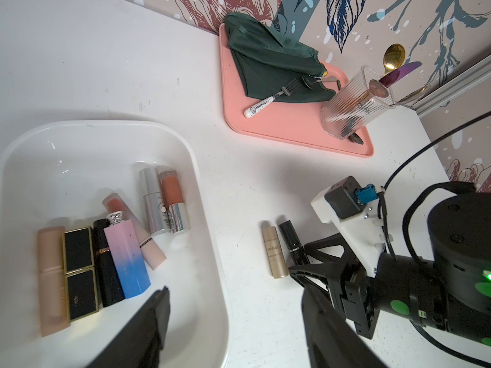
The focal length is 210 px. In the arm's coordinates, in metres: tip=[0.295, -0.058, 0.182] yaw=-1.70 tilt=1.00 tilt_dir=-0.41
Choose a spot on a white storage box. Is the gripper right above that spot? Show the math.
White storage box: at (67, 178)
Where the gripper would land: (176, 294)
Error right in the image ≈ -0.135 m
Error up in the image ≈ 0.109 m
Image right, in the arm's axes = (cos(yaw), sin(yaw)) = (cos(-1.70), sin(-1.70)) = (-0.129, -0.992)
Image up, in the arm's axes = (-sin(yaw), cos(yaw)) = (0.992, -0.129)
Move = error right × image right + error up × image up = -0.135 × (-0.129, -0.992) + 0.109 × (0.992, -0.129) = (0.126, 0.120) m
New position = tip + move = (0.295, -0.058) + (0.126, 0.120) = (0.421, 0.062) m
Length of the move = √(0.126² + 0.120²) = 0.174 m
Lined up (within 0.02 m)? 0.174 ≥ 0.02, so no
